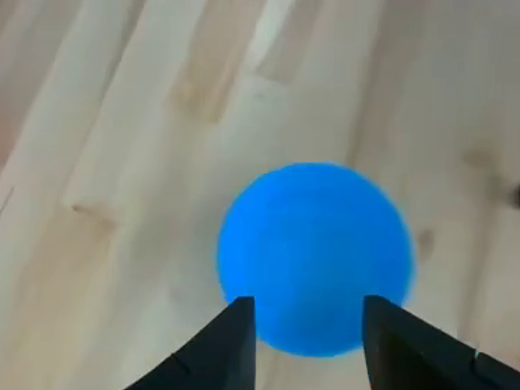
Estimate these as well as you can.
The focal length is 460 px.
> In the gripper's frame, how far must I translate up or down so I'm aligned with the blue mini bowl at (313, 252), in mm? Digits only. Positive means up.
-62
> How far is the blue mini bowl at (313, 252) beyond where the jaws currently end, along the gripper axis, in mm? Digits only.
200
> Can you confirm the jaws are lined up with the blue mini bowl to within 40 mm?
No.
